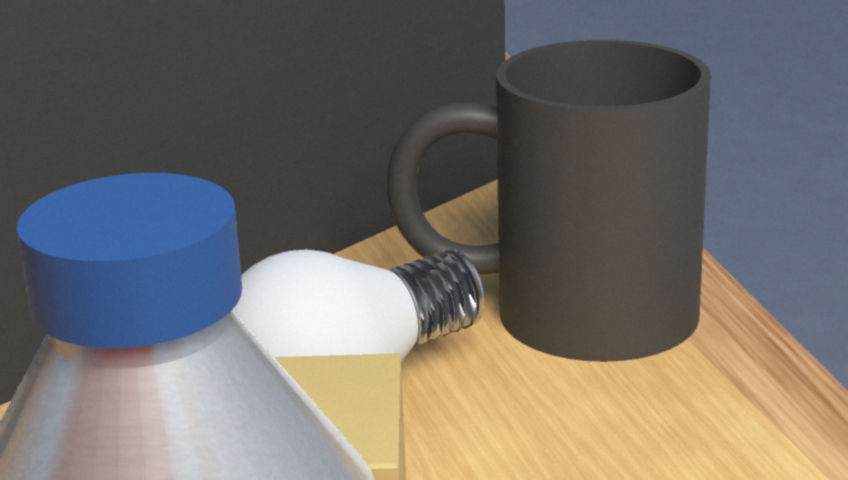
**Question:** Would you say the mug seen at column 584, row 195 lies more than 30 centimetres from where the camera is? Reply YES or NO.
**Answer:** YES

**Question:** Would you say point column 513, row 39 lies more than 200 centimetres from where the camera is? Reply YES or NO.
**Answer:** YES

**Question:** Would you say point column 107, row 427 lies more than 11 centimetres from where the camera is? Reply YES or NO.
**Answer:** YES

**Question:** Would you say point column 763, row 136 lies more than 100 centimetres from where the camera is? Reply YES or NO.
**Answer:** YES

